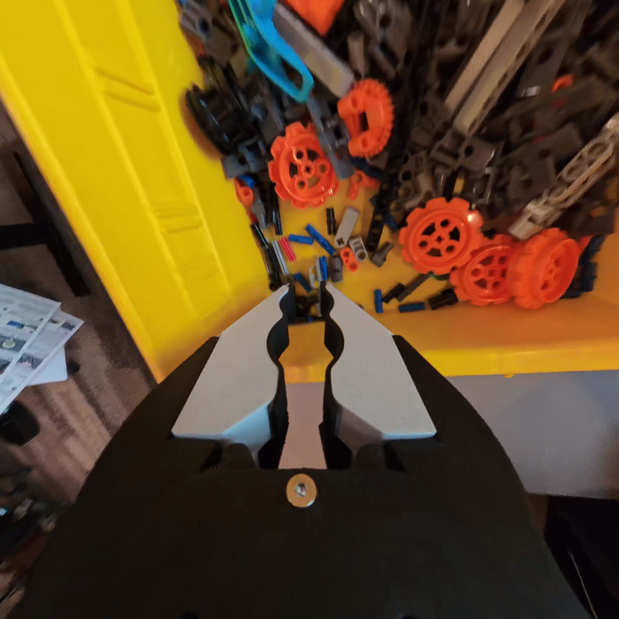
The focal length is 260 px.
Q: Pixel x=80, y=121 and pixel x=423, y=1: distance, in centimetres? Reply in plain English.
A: Just about 13 centimetres.
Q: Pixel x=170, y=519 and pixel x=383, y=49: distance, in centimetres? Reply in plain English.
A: Just about 17 centimetres.
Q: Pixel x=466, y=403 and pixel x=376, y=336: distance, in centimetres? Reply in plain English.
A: Just about 3 centimetres.
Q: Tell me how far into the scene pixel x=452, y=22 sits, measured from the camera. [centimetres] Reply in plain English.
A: The camera is 10 centimetres from pixel x=452, y=22.
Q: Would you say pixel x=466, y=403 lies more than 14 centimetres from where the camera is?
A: no
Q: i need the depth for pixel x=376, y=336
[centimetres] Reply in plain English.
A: Its depth is about 9 centimetres.
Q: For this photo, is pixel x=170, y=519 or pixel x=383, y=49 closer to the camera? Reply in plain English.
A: pixel x=170, y=519
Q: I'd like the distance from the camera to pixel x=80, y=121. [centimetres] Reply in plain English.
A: Pixel x=80, y=121 sits about 8 centimetres away.
